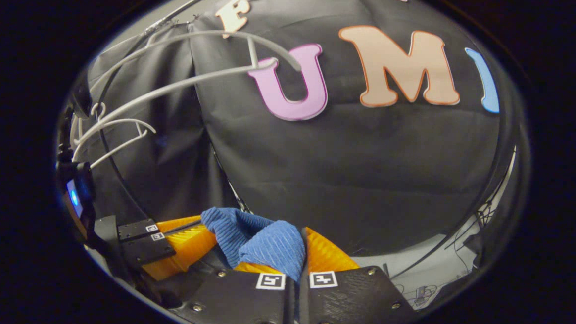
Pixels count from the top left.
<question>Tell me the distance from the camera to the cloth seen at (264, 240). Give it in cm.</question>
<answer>10.4 cm.</answer>
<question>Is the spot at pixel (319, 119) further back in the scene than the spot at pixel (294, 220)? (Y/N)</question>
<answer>N.</answer>
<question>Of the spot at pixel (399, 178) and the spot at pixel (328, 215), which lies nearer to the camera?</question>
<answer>The spot at pixel (399, 178).</answer>
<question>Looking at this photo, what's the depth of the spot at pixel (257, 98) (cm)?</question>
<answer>54.4 cm.</answer>
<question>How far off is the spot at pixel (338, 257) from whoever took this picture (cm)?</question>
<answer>8.6 cm.</answer>
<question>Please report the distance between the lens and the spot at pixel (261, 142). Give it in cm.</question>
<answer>63.3 cm.</answer>
